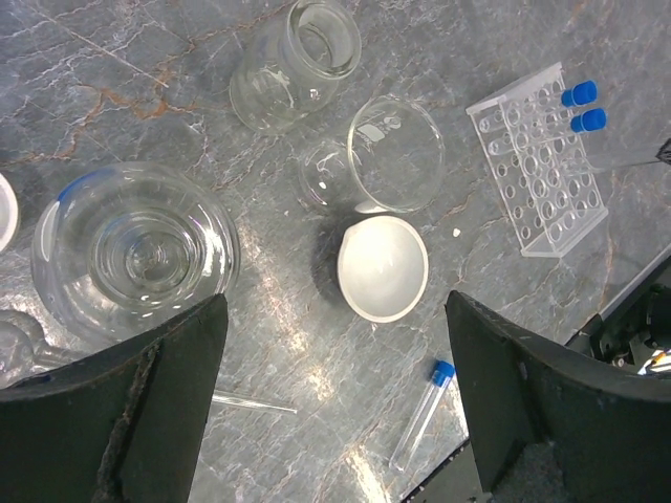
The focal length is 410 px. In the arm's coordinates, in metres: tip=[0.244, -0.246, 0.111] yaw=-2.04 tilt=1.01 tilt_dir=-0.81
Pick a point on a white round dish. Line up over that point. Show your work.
White round dish: at (383, 257)
Going straight down, the gripper lands at: (257, 292)
Error right in the image ≈ 0.077 m
Error up in the image ≈ 0.021 m
Image right, in the arm's axes = (cos(yaw), sin(yaw)) = (cos(-2.04), sin(-2.04)) = (-0.452, -0.892)
Image up, in the arm's axes = (-sin(yaw), cos(yaw)) = (0.892, -0.452)
Move = error right * image right + error up * image up = 0.077 * (-0.452, -0.892) + 0.021 * (0.892, -0.452) = (-0.016, -0.078) m
New position = tip + move = (0.244, -0.246) + (-0.016, -0.078) = (0.228, -0.324) m
Length of the move = sqrt((-0.016)^2 + (-0.078)^2) = 0.080 m
Lined up already (within 0.02 m)? 0.080 >= 0.02, so no
